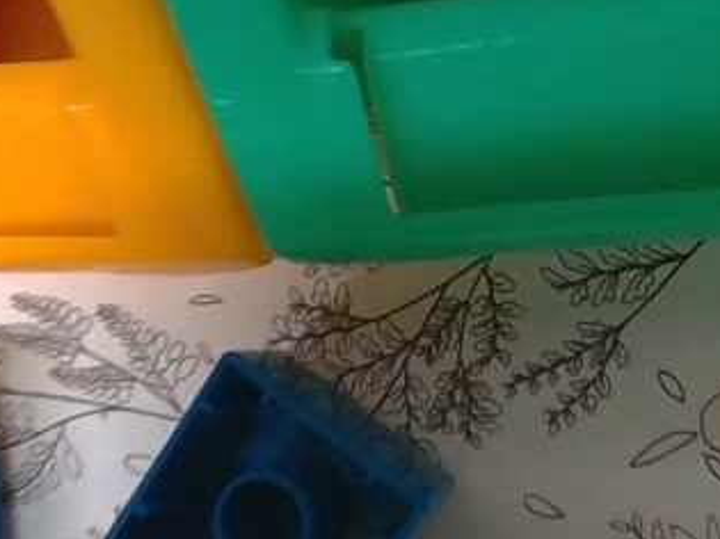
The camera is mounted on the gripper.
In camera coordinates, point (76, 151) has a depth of 9.8 cm.
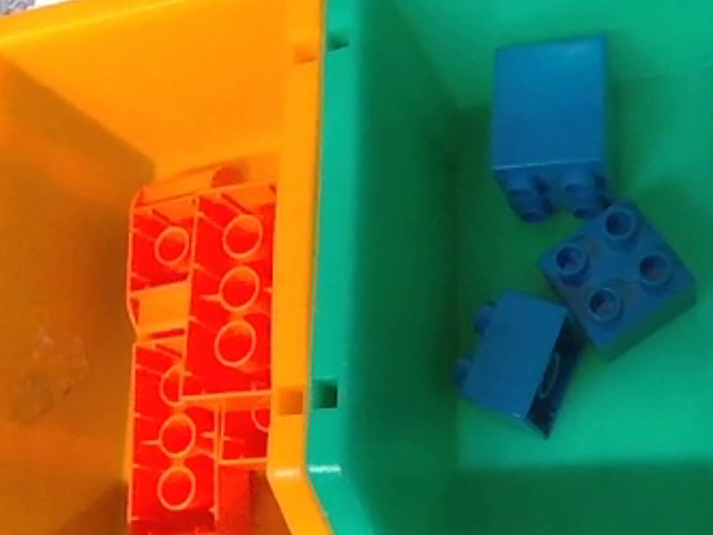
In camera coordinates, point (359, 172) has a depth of 19.8 cm.
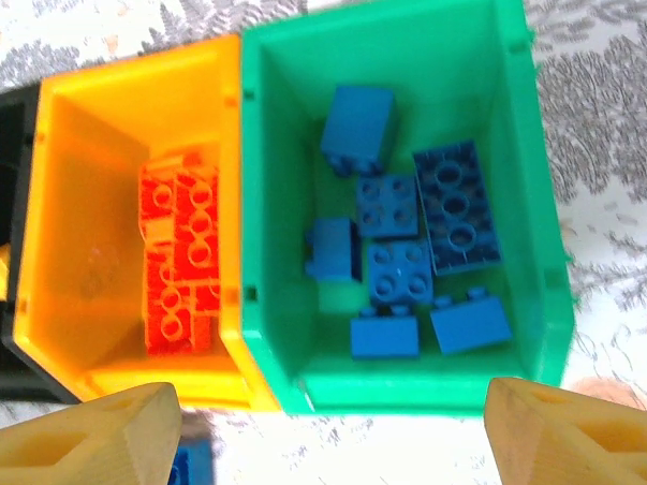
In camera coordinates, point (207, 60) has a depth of 19.9 cm.
